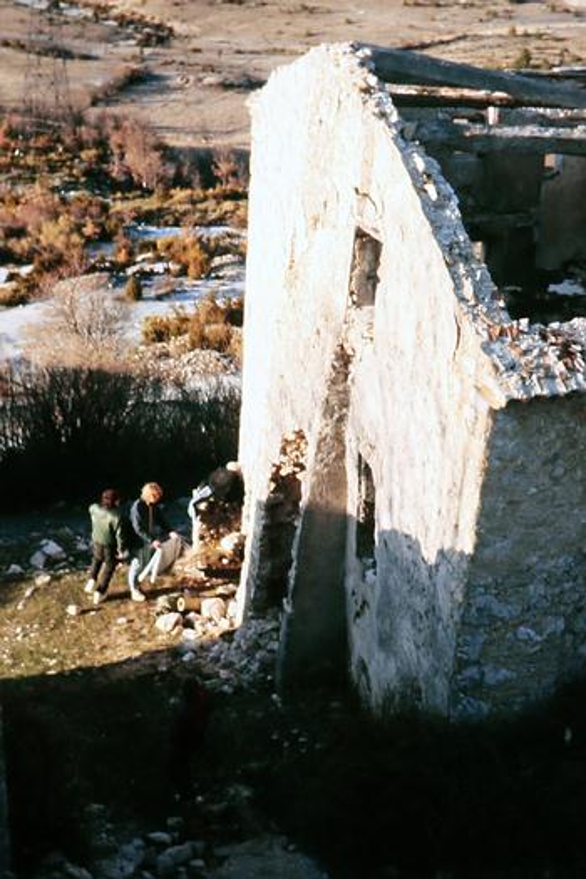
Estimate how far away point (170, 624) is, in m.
11.797
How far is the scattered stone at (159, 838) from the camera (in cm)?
803.1
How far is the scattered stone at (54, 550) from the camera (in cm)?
1407.8
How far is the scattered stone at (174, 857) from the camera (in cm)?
767.2
